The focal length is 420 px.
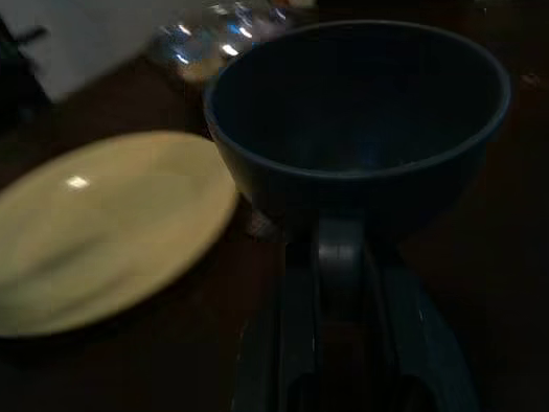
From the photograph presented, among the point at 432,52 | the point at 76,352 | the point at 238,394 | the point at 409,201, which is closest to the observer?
the point at 238,394

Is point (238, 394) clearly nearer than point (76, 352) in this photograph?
Yes

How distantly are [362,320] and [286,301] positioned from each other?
0.026m

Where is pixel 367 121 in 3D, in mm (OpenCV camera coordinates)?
(37, -33, 165)

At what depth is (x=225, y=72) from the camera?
0.136 meters

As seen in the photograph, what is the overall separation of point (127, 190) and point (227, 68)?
0.681 ft

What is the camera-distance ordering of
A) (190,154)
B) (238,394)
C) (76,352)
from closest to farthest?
(238,394), (76,352), (190,154)

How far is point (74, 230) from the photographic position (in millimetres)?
297

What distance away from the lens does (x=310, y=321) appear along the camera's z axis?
73mm

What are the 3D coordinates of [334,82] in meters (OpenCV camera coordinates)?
(0.023, -0.047, 0.160)

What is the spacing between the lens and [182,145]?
0.333 m

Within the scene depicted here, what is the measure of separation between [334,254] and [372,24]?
9.2 centimetres

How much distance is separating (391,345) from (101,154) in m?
0.331

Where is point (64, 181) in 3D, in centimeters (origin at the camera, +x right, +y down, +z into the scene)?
(-16.7, -2.0, 34.1)

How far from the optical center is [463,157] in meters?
0.095

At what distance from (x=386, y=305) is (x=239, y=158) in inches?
1.95

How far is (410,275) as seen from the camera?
84 mm

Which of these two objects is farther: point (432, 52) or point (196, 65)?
point (196, 65)

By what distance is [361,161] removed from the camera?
0.563ft

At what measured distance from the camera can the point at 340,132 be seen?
0.169 meters

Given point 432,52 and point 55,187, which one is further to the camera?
point 55,187

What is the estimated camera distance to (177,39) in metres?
0.428

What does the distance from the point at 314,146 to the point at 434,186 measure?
0.255 feet
